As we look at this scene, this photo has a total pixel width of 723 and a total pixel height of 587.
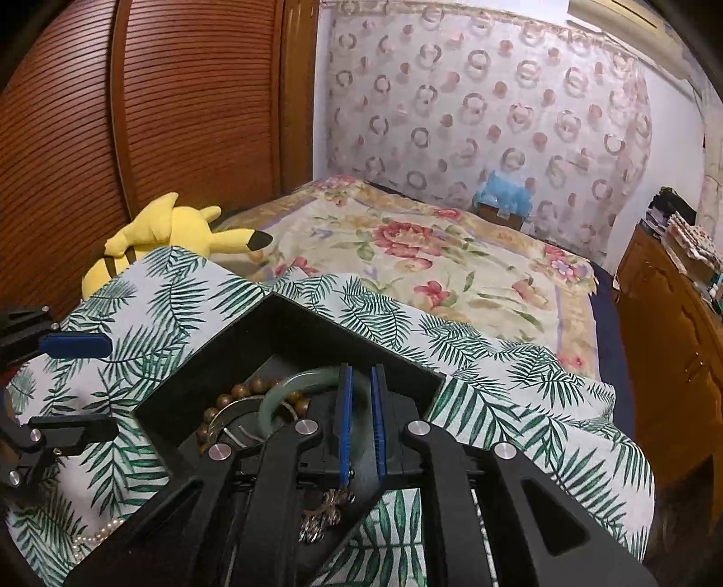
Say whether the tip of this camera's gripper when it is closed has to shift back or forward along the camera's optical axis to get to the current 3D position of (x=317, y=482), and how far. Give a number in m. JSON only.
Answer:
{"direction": "back", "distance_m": 0.064}

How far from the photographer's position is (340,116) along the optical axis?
1.773 meters

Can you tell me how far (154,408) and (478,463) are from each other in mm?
164

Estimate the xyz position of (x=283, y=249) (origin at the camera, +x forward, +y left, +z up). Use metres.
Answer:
(0.833, 0.239, 0.173)

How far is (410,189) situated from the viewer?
1.876 metres

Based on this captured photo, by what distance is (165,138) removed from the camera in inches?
24.39

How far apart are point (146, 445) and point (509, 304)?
2.747 feet

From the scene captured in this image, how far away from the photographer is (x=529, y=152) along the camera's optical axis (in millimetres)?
1321

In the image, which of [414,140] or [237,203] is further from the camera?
[414,140]

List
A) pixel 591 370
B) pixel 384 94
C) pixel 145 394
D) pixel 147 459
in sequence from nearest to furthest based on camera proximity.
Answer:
1. pixel 147 459
2. pixel 145 394
3. pixel 591 370
4. pixel 384 94

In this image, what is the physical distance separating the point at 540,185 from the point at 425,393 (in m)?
1.865

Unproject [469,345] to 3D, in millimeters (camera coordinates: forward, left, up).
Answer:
(563, -236, -88)

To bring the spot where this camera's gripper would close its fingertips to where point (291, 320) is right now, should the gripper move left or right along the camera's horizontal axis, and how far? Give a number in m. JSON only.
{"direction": "left", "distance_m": 0.047}

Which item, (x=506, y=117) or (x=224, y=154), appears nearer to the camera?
(x=224, y=154)

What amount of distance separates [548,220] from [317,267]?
1.583 meters

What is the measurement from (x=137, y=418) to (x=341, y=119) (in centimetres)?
223.3

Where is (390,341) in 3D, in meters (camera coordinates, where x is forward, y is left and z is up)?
(0.581, -0.065, -0.078)

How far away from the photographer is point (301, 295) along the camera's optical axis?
1.928 ft

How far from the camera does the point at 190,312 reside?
0.810 ft

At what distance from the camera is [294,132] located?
1721 millimetres

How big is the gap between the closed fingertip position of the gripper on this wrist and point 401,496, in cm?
8.4

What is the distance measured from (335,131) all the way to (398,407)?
2264 mm

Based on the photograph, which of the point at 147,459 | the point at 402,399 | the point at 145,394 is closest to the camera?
the point at 402,399

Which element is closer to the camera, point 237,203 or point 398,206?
point 237,203

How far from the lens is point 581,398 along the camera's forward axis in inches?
11.50

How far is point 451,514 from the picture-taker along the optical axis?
4.6 cm

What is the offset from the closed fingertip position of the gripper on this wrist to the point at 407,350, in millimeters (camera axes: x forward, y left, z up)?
(430, -97, -57)
